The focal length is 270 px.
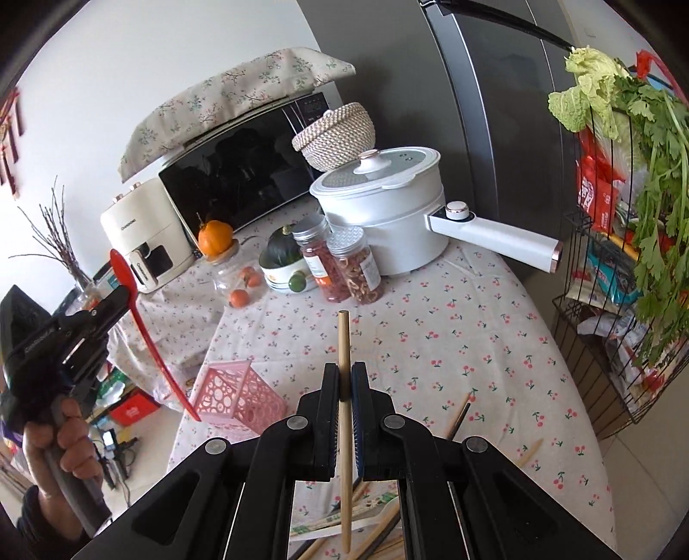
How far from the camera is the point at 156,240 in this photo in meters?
0.57

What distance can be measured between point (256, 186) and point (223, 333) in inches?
14.12

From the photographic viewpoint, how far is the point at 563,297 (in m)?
0.40

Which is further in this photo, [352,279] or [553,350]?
[352,279]

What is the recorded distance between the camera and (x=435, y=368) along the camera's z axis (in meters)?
0.32

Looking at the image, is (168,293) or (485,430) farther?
(168,293)

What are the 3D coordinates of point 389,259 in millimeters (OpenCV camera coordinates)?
(69, -72, 428)

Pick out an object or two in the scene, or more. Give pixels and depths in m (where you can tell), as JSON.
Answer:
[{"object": "wooden chopstick", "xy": [345, 431], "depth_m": 0.124}, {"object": "pink utensil basket", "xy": [235, 399], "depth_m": 0.252}, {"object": "red spoon", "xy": [147, 340]}]

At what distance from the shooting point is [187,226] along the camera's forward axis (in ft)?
1.79

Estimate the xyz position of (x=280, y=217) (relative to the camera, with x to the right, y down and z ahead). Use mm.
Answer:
(-181, -234, 680)

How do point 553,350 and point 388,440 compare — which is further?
point 553,350

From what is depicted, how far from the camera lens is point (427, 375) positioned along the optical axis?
313 millimetres

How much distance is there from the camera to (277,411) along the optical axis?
0.32m

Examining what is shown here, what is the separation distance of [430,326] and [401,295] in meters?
0.08

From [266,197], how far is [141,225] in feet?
1.18

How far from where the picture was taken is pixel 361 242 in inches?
14.75

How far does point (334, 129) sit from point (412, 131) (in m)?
0.30

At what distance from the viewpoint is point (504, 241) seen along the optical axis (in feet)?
0.96
